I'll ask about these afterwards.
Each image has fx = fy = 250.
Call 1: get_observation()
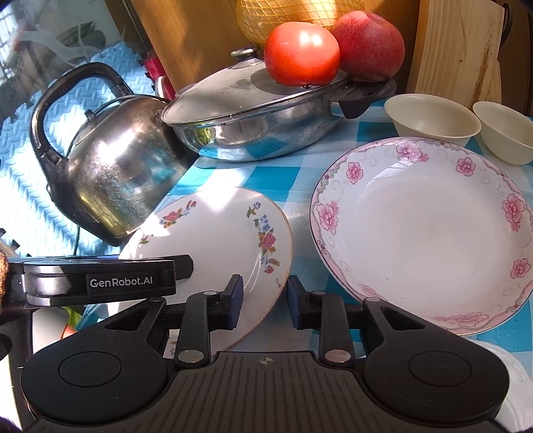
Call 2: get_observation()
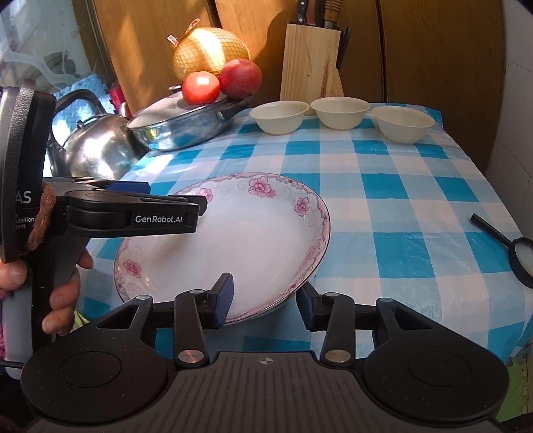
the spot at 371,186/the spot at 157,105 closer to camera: the spot at 371,186
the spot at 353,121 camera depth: 15.8 inches
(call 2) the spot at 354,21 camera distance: 15.2 inches
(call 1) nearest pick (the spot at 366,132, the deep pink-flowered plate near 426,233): the deep pink-flowered plate near 426,233
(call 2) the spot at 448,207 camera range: 9.4 inches
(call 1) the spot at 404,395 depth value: 1.5 inches
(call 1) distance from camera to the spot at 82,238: 18.2 inches
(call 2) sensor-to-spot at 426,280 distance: 7.1 inches
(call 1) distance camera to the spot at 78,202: 11.1 inches
